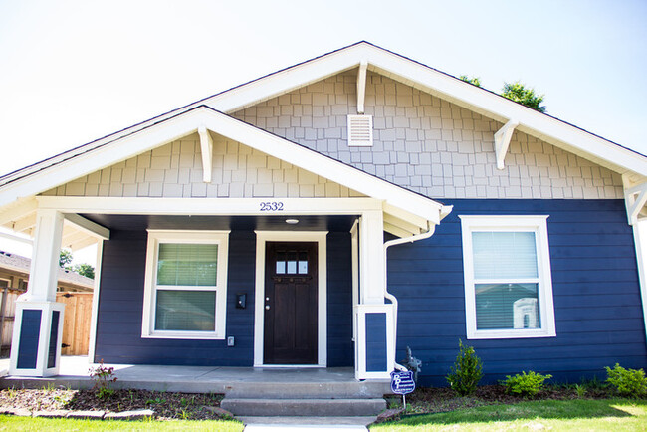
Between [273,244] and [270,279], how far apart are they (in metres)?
0.57

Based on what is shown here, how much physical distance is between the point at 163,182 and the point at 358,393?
353 centimetres

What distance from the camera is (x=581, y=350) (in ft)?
22.7

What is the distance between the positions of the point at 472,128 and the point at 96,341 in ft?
22.7

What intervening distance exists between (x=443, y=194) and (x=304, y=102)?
8.68 ft

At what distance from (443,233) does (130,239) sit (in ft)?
16.7

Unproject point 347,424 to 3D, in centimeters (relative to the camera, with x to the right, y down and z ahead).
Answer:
(26, 219, 495)

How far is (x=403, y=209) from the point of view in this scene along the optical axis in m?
5.76

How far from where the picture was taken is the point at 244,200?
5.94 metres

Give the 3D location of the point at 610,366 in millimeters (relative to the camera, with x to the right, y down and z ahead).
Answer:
(4193, 2202, 6879)

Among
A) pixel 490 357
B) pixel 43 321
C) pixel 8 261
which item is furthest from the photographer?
pixel 8 261

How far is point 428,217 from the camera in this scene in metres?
5.70

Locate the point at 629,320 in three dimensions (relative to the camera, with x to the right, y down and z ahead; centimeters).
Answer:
(457, 155, 703)

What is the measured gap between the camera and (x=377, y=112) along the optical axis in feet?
24.6

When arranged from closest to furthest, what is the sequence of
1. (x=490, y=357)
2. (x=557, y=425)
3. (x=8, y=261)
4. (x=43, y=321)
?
(x=557, y=425)
(x=43, y=321)
(x=490, y=357)
(x=8, y=261)

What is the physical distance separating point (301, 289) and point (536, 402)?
3.71 meters

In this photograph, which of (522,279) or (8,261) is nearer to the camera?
(522,279)

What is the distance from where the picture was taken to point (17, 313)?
5738mm

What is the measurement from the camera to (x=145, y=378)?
5969 millimetres

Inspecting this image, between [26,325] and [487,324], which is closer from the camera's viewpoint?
[26,325]

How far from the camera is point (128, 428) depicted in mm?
4457

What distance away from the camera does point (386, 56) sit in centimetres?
721

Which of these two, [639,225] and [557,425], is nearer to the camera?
[557,425]
